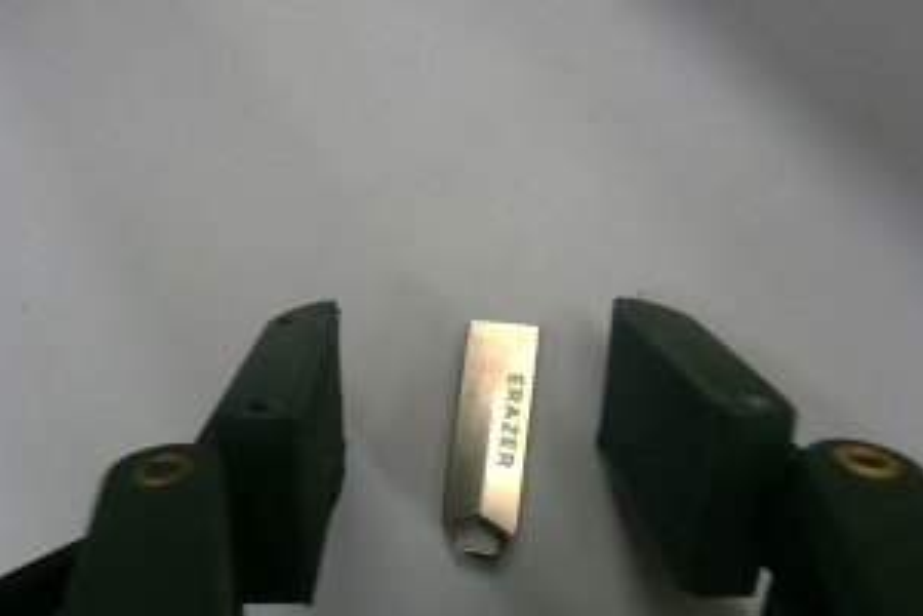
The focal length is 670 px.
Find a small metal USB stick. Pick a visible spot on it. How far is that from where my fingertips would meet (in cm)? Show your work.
Where the fingertips would meet: pixel (478, 420), depth ~ 11.2 cm
Small metal USB stick: pixel (490, 445), depth ~ 10.7 cm
Ahead = object depth - fingertip depth = 10.7 - 11.2 = -0.5 cm
Right of the fingertips ~ 0.2 cm
Down from the fingertips ~ 0.4 cm
Straight-line distance = sqrt(ahead**2 + right**2 + down**2) = sqrt((-0.5)**2 + 0.2**2 + 0.4**2) = 0.7 cm
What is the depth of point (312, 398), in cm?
8.1
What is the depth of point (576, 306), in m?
0.112
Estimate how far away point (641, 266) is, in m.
0.112
